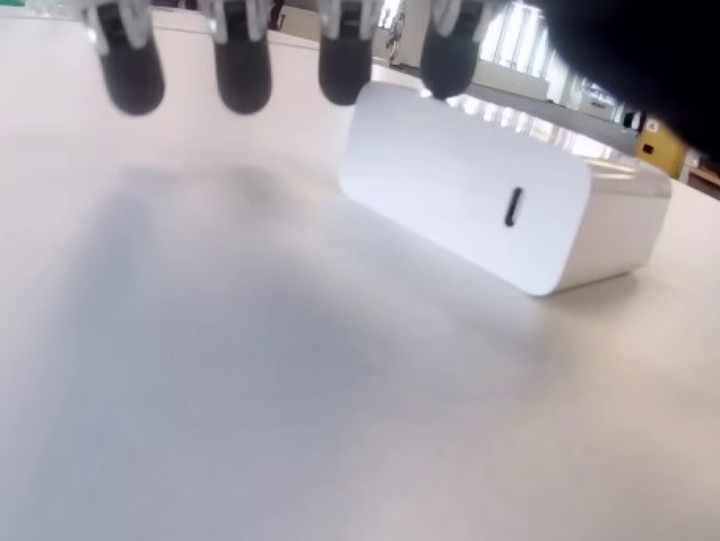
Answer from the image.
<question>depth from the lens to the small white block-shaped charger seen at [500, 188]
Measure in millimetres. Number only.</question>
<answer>137</answer>
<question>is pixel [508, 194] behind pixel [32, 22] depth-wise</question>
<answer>no</answer>
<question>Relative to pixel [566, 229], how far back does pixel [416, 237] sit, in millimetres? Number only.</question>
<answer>20</answer>
